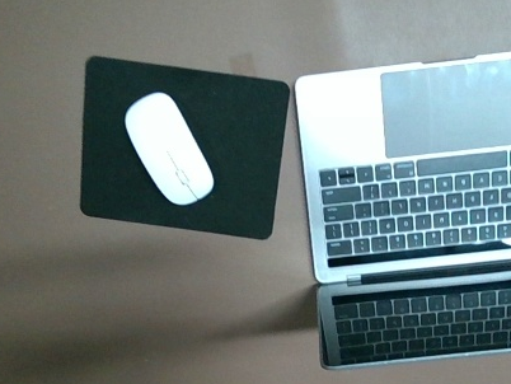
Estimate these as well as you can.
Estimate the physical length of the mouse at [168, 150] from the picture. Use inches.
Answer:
It measures roughly 4.5 in.
